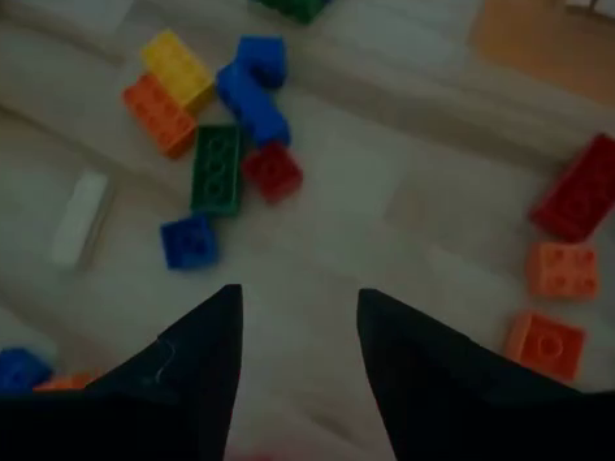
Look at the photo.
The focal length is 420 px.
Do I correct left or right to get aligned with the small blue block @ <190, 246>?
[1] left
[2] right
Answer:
[1] left
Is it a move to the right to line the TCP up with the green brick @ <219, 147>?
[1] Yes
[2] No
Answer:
[2] No
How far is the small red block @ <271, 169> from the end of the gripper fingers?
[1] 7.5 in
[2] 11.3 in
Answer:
[1] 7.5 in
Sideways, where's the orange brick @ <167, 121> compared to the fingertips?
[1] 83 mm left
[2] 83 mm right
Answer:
[1] 83 mm left
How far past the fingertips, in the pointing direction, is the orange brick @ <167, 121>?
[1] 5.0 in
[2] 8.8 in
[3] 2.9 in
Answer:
[2] 8.8 in
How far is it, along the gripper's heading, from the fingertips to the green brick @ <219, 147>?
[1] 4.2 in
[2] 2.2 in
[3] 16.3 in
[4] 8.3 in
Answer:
[4] 8.3 in
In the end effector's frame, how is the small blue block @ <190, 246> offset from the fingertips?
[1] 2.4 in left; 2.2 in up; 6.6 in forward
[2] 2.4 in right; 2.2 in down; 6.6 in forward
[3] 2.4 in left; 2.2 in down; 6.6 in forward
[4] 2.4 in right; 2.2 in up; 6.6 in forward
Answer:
[3] 2.4 in left; 2.2 in down; 6.6 in forward
